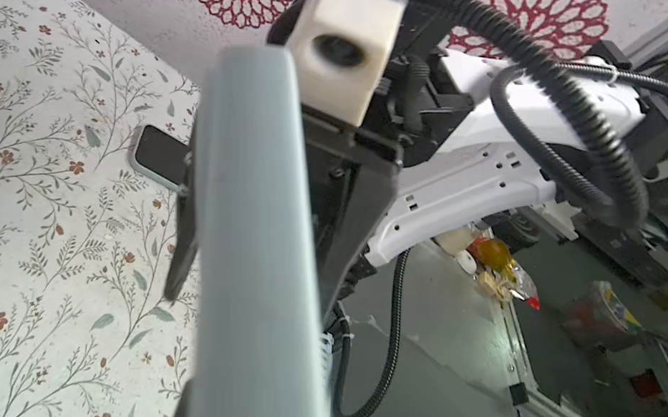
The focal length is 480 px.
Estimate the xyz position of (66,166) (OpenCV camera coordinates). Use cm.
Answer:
(-30.3, -4.3, 49.9)

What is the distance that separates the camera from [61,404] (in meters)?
0.401

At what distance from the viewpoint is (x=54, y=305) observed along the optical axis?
0.429 metres

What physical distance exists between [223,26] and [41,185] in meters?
0.394

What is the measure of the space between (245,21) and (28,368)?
1.782 ft

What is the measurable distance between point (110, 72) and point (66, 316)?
0.330m

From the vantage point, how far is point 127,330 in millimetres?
471

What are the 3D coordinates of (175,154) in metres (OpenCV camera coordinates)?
(-0.213, -0.066, 0.609)

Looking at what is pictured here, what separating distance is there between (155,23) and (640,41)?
0.719 metres

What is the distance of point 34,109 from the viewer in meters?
0.499

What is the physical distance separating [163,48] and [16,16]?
25.9 centimetres

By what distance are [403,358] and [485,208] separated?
31.8cm

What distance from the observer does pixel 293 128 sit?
7.9 centimetres

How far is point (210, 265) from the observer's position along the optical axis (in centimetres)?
6.7

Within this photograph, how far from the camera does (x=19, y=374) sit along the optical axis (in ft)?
1.265

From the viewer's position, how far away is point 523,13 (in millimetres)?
722

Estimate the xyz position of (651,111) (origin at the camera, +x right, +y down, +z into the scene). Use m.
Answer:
(0.252, -0.079, 0.448)

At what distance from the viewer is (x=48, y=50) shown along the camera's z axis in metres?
0.551
